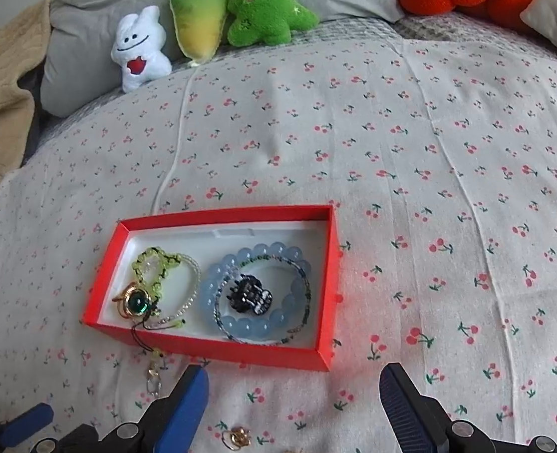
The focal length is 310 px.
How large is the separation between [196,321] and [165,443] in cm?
12.2

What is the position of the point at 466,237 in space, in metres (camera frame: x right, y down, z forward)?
(0.143, 0.002, 0.205)

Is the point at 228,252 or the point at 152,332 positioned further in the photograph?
the point at 228,252

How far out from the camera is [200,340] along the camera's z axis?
158mm

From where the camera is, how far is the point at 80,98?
24.86 inches

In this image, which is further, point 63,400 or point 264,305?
point 63,400

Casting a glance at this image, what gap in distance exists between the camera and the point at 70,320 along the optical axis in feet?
0.818

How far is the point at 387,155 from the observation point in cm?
28.1

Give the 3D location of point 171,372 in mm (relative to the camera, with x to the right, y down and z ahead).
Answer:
(-83, 107, 204)

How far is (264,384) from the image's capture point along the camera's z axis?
0.182m

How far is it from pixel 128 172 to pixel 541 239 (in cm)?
45.9

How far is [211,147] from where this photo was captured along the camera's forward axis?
344 millimetres

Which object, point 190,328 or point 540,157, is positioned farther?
point 540,157

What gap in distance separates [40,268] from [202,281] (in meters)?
0.298

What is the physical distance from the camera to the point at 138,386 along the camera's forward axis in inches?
7.90

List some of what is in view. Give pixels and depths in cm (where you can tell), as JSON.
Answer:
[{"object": "yellow-green beaded bracelet", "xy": [155, 262]}, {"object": "white plush", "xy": [139, 51], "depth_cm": 49.3}, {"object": "carrot plush", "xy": [198, 20]}, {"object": "open red box", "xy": [329, 288], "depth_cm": 16.9}, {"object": "green stone", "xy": [138, 306], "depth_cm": 18.7}, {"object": "small gold ring", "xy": [237, 437]}]

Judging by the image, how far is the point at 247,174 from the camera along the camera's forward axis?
0.942ft

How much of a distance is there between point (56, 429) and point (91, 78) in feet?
2.366
